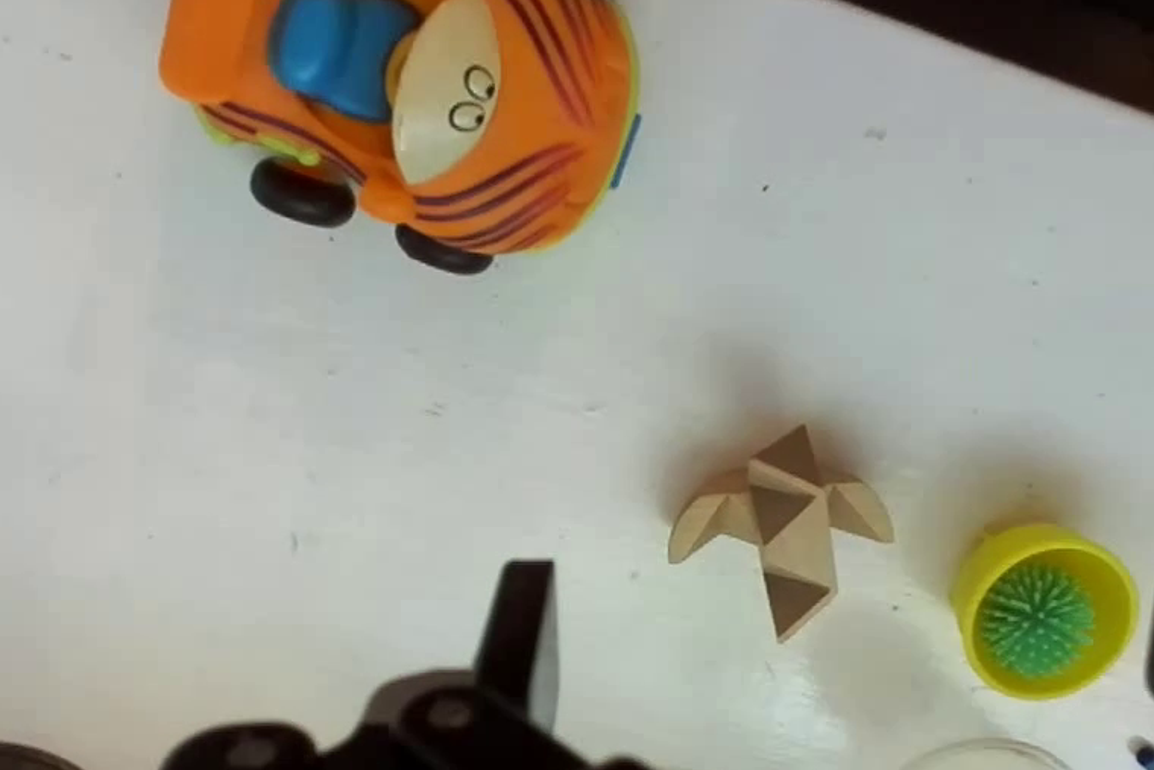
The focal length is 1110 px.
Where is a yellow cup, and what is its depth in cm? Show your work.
Location: (978, 609)
Edge pixels: (960, 631), (1135, 587)
Span in pixels = sqrt((1135 - 960)^2 + (631 - 587)^2) = 180 px
Actual span ≈ 5.6 cm
Depth = focal length * actual span / span in pixels = 1110 * 5.6 / 180 = 34.5 cm
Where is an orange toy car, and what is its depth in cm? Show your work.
Location: (545, 78)
Edge pixels: (161, 47), (636, 109)
Span in pixels = sqrt((636 - 161)^2 + (109 - 47)^2) = 479 px
Actual span ≈ 11.6 cm
Depth = focal length * actual span / span in pixels = 1110 * 11.6 / 479 = 26.9 cm
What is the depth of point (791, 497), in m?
0.334
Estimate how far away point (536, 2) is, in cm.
26.6
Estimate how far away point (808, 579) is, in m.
0.334
